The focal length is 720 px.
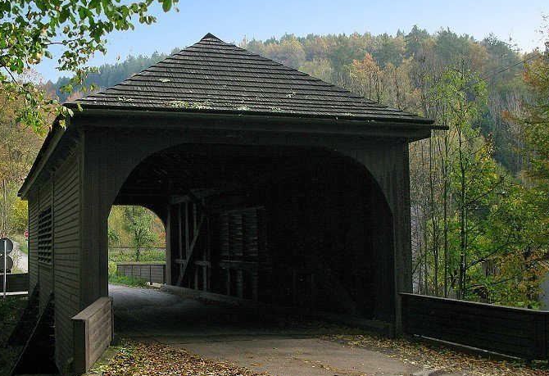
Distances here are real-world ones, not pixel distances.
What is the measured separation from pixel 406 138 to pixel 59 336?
294 inches

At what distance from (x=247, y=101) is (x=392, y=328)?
394 centimetres

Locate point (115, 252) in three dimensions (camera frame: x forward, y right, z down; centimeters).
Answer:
(5883, -1302, 531)

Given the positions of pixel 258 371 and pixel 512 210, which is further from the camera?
pixel 512 210

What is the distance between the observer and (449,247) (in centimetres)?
1869

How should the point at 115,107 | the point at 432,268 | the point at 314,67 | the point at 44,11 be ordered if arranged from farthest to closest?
1. the point at 314,67
2. the point at 432,268
3. the point at 115,107
4. the point at 44,11

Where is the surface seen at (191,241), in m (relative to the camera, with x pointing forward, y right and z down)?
(21.55, -2.49, 1.59)

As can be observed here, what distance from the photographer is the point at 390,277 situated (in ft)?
36.8

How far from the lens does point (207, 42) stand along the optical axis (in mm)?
12690

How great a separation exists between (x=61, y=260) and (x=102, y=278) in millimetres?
3828

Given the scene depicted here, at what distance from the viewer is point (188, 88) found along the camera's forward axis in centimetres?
1064

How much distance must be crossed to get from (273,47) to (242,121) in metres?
53.7

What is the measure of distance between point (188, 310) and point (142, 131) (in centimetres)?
647

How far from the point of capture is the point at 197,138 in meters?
10.3

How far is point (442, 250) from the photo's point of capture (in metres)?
21.4

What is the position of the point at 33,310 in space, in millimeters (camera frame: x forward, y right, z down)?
(19789, -6697, 3391)

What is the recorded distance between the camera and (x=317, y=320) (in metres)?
13.1

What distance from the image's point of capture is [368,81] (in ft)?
130

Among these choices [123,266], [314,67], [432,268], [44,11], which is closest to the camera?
[44,11]

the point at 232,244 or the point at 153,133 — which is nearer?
the point at 153,133

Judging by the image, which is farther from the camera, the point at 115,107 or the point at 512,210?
the point at 512,210

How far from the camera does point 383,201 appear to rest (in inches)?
448

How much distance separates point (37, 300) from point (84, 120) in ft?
38.3
